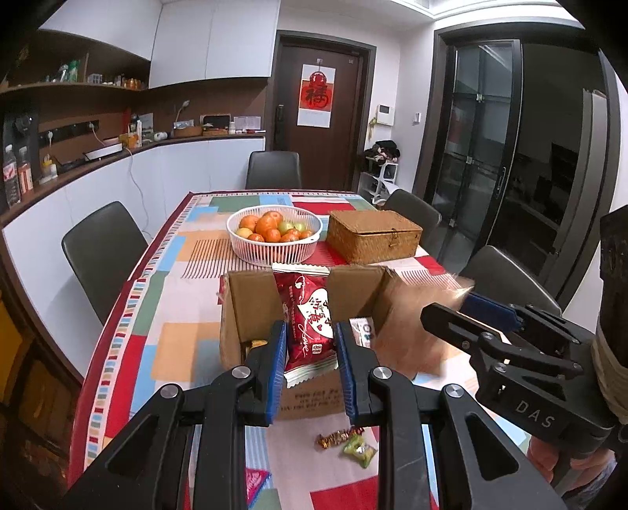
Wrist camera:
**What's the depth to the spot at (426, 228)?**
79.8 cm from the camera.

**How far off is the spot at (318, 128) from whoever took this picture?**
It's about 213.7 cm away.

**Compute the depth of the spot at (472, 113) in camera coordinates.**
Looks like 116.2 cm.

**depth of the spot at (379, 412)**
The depth is 6.5 cm.

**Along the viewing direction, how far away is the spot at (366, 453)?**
It's 23.0 cm away.

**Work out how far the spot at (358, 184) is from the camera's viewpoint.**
Approximately 238.8 cm.

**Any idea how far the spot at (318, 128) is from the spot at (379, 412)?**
Just about 252.4 cm.

